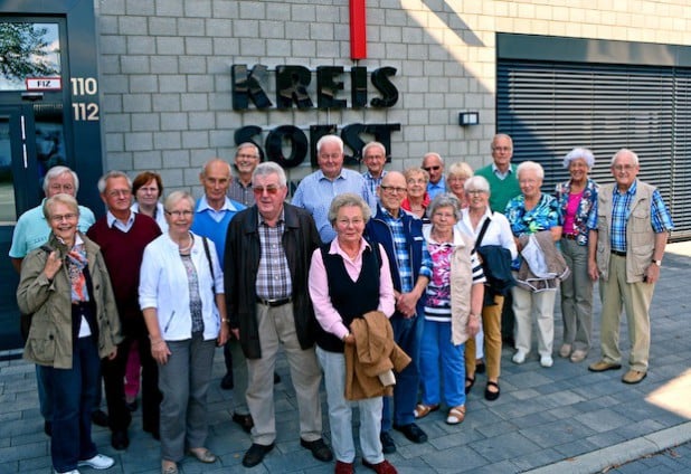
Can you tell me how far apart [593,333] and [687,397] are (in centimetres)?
177

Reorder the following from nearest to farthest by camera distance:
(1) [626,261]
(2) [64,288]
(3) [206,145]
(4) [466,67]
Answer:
1. (2) [64,288]
2. (1) [626,261]
3. (3) [206,145]
4. (4) [466,67]

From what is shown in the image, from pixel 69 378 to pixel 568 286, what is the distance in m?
4.47

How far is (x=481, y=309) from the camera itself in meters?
5.00

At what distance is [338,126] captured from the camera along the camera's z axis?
8.52 meters

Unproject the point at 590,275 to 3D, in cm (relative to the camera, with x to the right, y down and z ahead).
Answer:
(222, 35, 594)

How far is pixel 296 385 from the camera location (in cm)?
443

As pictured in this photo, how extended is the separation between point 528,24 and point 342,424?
785cm

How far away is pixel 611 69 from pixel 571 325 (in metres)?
6.47

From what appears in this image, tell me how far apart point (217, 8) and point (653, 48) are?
7825mm

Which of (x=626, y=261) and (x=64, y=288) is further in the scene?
(x=626, y=261)

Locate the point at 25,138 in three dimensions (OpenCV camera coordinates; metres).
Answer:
(-3.10, -0.96, 6.36)

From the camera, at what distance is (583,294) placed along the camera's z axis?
617 centimetres

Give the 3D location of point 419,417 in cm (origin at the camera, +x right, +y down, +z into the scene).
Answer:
(57, 137, 500)

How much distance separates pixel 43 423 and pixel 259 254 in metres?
2.37

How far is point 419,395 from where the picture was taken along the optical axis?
17.7 ft

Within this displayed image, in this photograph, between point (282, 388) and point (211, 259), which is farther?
point (282, 388)

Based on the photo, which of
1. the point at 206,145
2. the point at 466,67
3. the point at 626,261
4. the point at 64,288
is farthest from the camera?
the point at 466,67

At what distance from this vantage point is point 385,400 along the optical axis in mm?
4504

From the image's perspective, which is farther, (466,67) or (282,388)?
(466,67)

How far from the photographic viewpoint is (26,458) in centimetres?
442

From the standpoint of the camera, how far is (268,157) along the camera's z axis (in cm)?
809

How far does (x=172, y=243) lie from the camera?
4.09 meters
